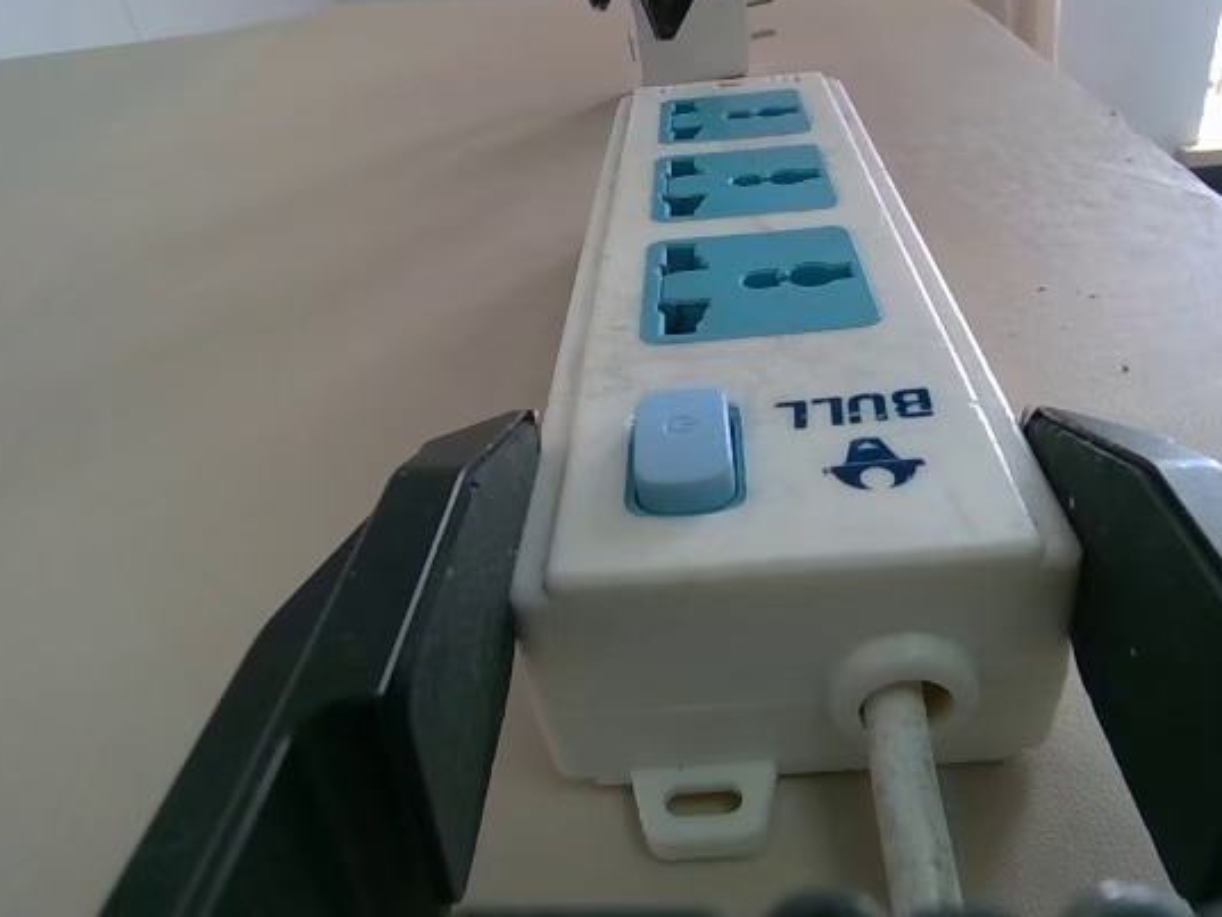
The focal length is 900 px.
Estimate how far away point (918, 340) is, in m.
0.118
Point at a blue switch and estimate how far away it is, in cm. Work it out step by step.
Location: (686, 433)
Opposite edges: (631, 451), (738, 451)
Span in the image = 738 - 631 = 107 px
Actual span ~ 1.1 cm
Distance from the camera = focal length * actual span / span in the image = 900 * 1.1 / 107 = 9.3 cm
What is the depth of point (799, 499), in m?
0.092
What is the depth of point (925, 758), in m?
0.087
